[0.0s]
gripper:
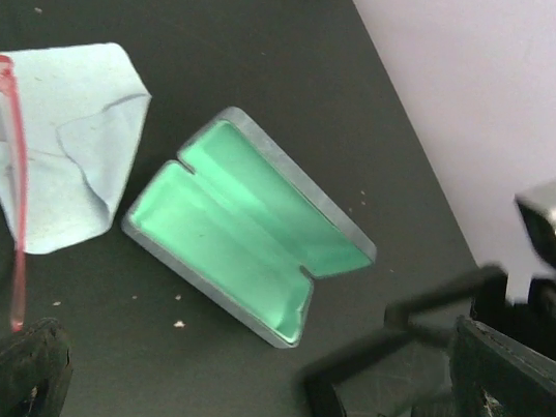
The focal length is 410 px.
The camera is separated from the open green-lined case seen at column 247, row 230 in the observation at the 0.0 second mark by 343 mm.
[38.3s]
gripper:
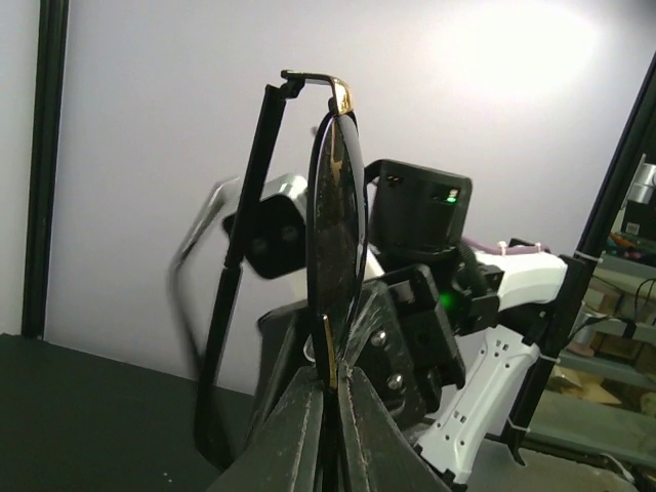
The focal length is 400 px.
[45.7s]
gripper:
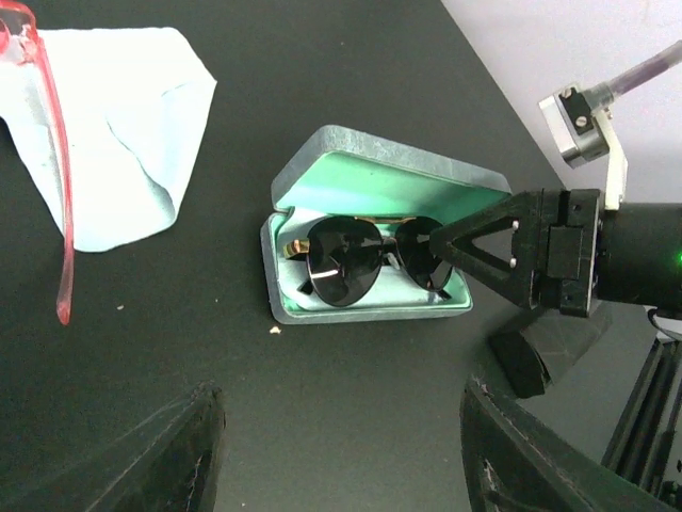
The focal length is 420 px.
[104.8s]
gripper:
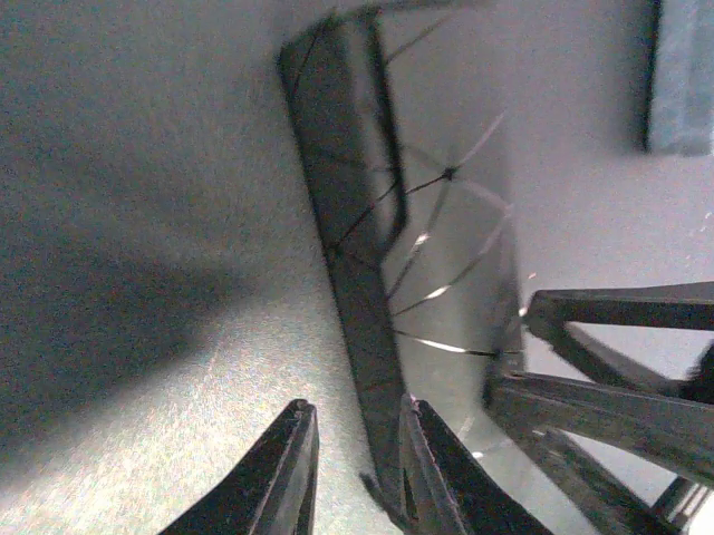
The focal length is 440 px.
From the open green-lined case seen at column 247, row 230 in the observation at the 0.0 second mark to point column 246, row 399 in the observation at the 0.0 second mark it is 129 mm.
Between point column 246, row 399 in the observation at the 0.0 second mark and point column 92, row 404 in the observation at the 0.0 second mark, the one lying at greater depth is point column 246, row 399 in the observation at the 0.0 second mark.
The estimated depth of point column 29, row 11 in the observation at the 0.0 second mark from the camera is 275 mm.
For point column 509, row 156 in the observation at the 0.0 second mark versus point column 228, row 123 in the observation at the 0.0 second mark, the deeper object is point column 509, row 156 in the observation at the 0.0 second mark.
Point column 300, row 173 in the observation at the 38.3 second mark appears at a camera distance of 728 mm.
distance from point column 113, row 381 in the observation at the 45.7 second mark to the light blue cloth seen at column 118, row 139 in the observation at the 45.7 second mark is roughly 131 mm
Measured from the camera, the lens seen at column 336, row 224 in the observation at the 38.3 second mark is 99 mm away.
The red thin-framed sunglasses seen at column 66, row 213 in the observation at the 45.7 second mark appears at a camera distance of 198 mm.
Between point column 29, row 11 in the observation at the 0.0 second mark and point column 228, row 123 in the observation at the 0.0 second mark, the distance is 166 mm.
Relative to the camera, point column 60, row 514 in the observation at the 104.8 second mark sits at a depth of 95 mm.
